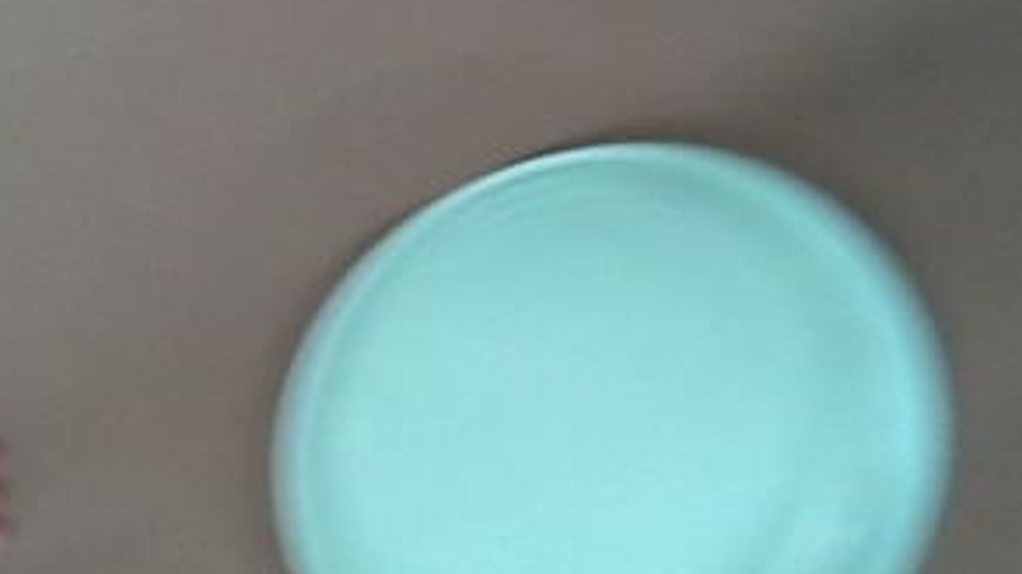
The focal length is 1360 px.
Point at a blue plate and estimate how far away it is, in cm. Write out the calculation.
Location: (621, 407)
Opposite edges: (278, 449), (946, 449)
Span in pixels = 946 - 278 = 668 px
True span ≈ 20.3 cm
Distance = focal length · true span / span in pixels = 1360 · 20.3 / 668 = 41.3 cm
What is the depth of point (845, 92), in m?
0.408
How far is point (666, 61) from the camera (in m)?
0.405
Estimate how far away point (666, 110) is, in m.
0.408
